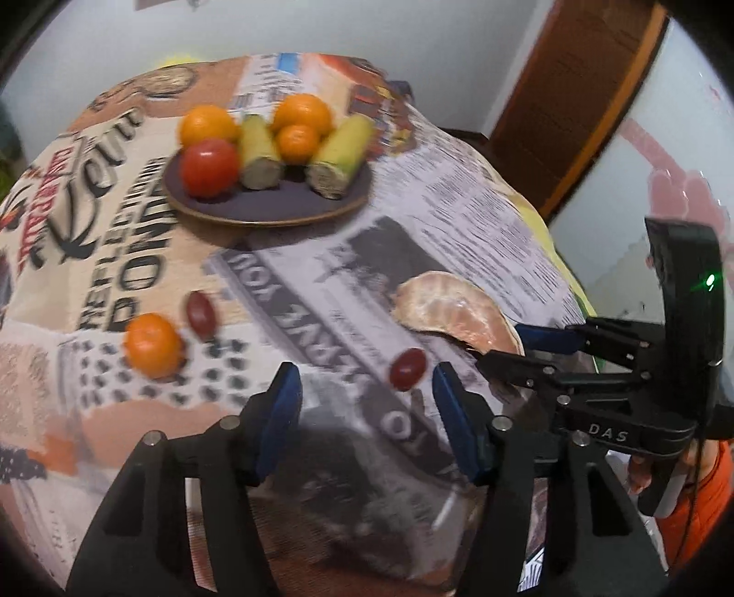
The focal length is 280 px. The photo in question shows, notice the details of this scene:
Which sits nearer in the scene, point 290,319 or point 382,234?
point 290,319

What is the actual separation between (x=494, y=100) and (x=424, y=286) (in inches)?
88.96

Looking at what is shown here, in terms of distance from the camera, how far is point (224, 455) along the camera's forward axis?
0.199 feet

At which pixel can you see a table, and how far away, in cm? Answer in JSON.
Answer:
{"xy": [458, 193], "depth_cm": 28.4}

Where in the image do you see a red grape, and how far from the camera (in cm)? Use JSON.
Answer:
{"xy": [200, 313], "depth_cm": 13.2}

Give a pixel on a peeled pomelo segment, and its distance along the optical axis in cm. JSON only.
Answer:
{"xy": [452, 315], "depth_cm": 17.3}

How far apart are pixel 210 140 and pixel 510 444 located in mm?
247

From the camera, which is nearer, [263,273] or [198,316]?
[198,316]

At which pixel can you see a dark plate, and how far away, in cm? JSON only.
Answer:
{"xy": [257, 209], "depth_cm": 19.5}

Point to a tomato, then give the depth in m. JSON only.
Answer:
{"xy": [209, 167], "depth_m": 0.166}

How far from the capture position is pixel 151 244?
0.16 m

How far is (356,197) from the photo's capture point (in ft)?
0.70

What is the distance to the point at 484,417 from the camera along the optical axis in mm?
78

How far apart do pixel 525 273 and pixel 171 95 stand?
0.56 metres

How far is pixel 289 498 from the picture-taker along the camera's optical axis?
0.10 metres

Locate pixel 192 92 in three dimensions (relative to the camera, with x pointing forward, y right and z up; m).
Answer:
(0.306, -0.289, 0.335)

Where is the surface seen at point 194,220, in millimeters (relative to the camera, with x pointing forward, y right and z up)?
(181, -133, 57)

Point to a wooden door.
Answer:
(573, 92)

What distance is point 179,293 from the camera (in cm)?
14.9

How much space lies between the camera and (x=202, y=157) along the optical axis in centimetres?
16.1

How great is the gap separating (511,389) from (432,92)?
1.85 m

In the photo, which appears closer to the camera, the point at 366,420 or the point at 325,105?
the point at 366,420

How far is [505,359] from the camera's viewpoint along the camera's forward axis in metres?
0.15
